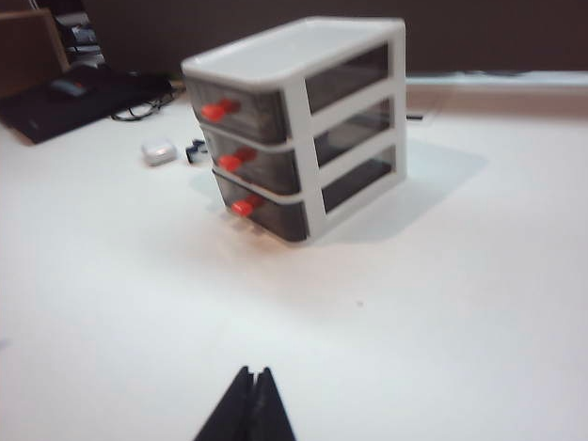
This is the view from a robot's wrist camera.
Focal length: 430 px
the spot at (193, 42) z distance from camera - 82.2 cm
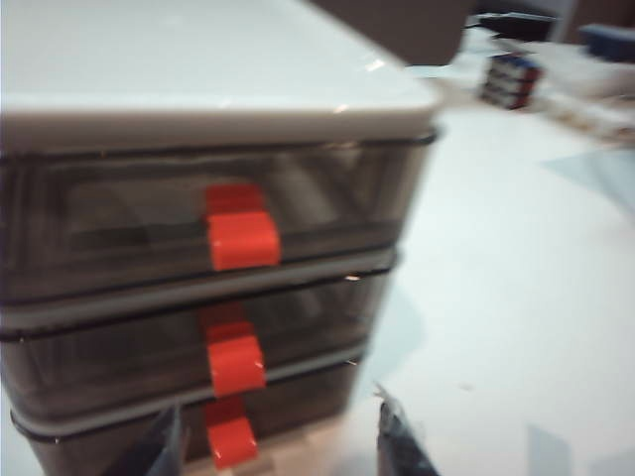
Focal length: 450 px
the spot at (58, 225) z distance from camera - 10.8 cm
